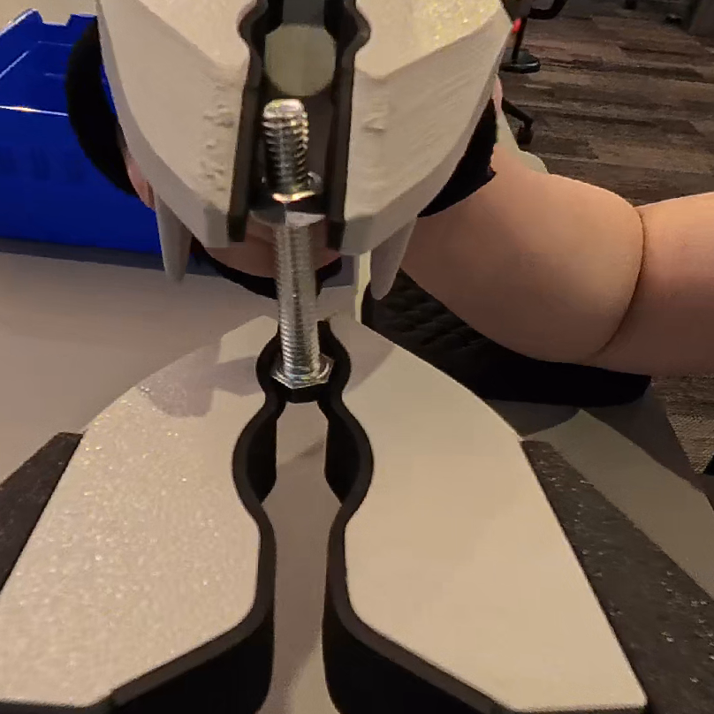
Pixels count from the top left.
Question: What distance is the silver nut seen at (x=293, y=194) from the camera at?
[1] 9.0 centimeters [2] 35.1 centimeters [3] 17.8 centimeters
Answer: [1]

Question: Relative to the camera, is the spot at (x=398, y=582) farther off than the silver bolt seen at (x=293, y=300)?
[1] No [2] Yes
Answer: [1]

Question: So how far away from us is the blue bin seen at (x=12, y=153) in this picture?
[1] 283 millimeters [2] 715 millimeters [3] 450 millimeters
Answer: [3]

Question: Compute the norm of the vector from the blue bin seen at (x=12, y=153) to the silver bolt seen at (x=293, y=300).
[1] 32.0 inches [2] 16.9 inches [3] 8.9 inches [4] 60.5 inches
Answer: [2]

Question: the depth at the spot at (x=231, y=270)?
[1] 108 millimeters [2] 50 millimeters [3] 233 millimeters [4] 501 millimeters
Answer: [3]

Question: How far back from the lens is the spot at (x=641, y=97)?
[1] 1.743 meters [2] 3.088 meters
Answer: [2]

